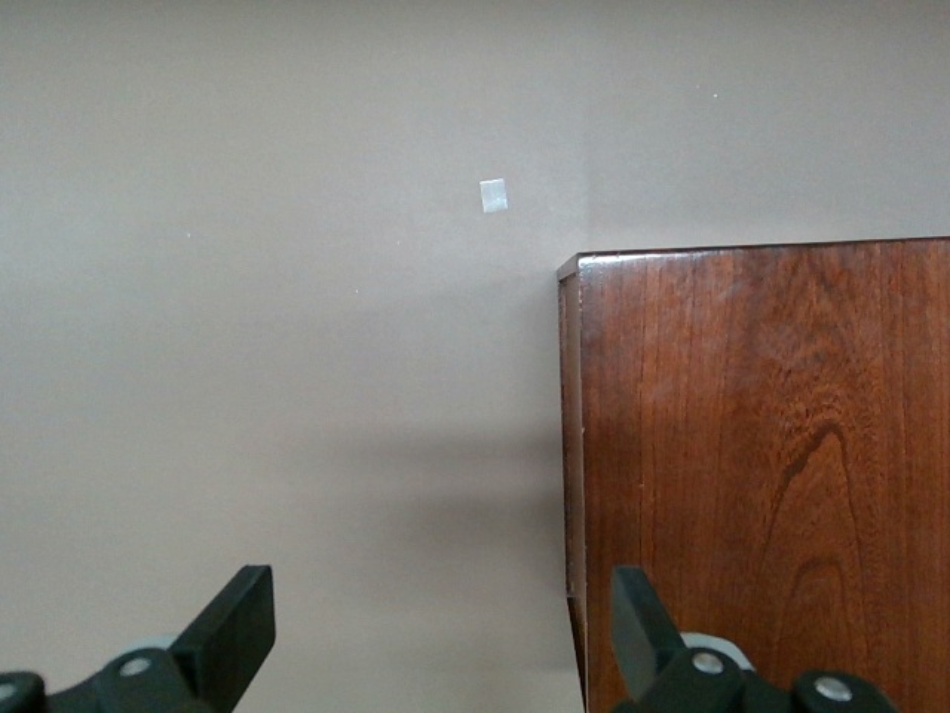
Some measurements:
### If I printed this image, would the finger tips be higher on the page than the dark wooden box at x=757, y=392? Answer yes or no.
No.

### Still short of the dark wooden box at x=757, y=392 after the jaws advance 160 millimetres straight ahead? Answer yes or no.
Yes.

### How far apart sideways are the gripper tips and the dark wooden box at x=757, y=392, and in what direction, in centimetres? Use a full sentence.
The left/right displacement of the dark wooden box at x=757, y=392 relative to the tool tip is 18.7 centimetres to the right.

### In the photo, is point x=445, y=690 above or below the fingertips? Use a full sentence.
In the photo, point x=445, y=690 is below the fingertips.

